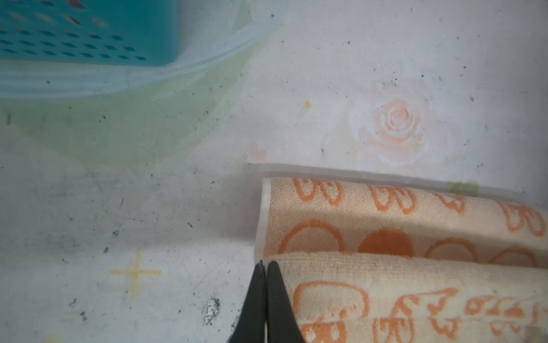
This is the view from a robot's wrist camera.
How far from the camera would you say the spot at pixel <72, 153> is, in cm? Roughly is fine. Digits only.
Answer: 14
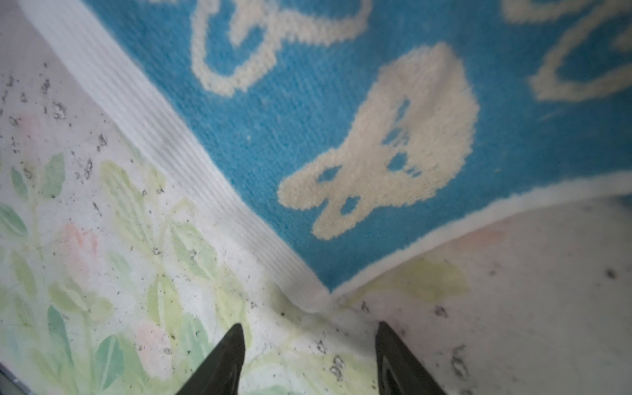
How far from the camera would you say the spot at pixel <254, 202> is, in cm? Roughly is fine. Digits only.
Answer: 10
